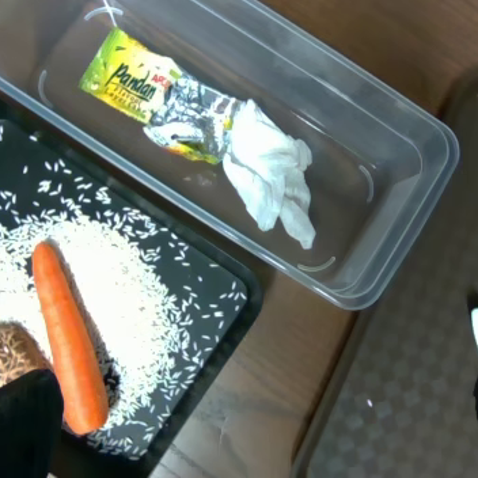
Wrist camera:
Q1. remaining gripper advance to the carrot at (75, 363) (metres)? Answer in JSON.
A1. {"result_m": 0.168}

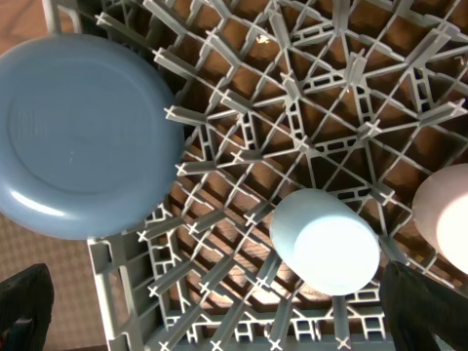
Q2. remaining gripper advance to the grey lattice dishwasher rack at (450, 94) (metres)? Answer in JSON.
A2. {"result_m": 0.211}

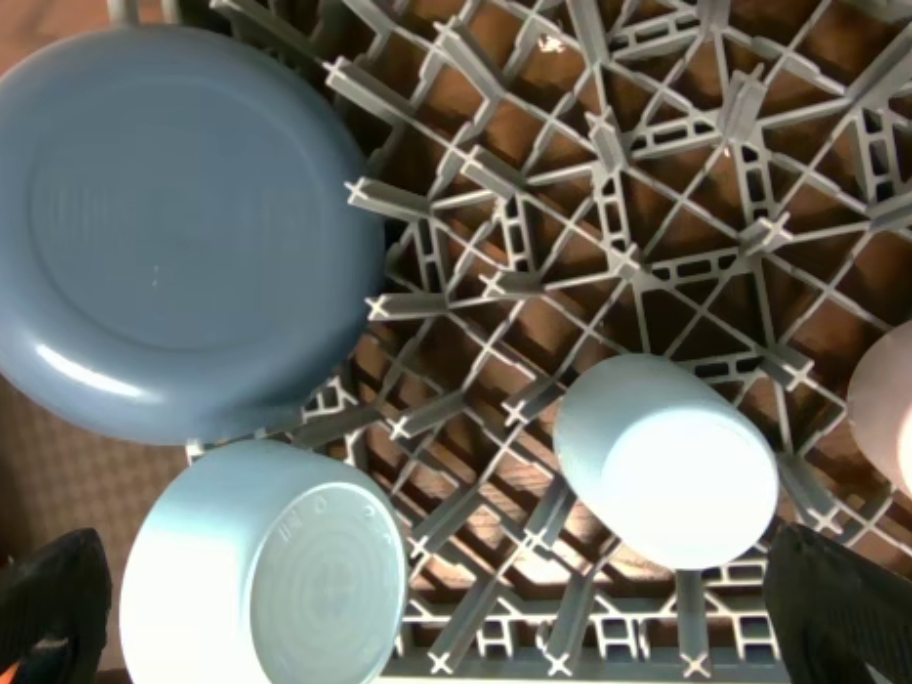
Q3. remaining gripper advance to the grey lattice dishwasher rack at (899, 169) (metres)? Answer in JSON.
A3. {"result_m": 0.214}

